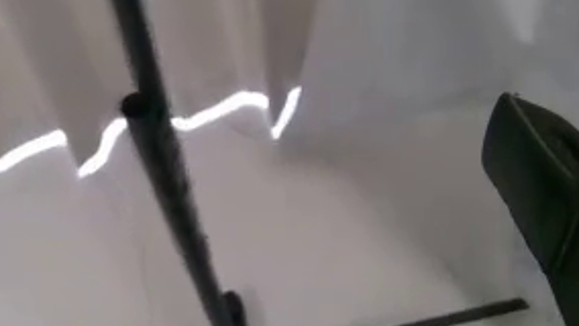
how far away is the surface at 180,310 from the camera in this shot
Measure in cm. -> 114.9
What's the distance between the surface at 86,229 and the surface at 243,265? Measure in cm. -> 31.7
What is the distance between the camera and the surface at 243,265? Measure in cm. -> 119.2
